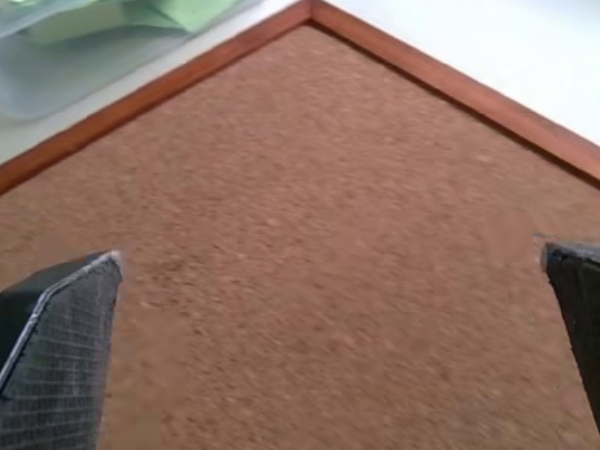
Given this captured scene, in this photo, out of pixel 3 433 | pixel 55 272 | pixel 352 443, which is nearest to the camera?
pixel 3 433

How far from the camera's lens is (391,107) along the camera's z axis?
0.981 ft

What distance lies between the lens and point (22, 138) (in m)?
0.311

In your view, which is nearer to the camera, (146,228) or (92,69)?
(146,228)

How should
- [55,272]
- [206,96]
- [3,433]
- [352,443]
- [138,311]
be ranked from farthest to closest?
[206,96]
[138,311]
[352,443]
[55,272]
[3,433]

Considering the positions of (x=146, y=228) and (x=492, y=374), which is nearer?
(x=492, y=374)

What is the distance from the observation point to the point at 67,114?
0.321 m

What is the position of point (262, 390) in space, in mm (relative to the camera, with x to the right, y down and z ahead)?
(-13, 57, 208)

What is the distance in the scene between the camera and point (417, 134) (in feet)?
0.938

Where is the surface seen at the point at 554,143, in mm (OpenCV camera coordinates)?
(112, -36, 272)

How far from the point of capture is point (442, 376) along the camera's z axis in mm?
207

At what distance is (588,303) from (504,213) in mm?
166

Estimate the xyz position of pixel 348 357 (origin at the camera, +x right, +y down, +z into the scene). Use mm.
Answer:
(17, 46, 214)

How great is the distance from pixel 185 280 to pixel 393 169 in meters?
0.103

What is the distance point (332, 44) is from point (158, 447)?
0.230 metres

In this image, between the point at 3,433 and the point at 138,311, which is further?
the point at 138,311

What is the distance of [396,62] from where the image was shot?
320 mm

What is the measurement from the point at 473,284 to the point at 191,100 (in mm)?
172

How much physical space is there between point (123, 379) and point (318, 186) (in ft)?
0.376

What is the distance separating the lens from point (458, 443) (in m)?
0.191

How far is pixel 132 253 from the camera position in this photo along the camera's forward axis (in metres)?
0.253

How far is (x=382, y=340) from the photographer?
0.713 ft
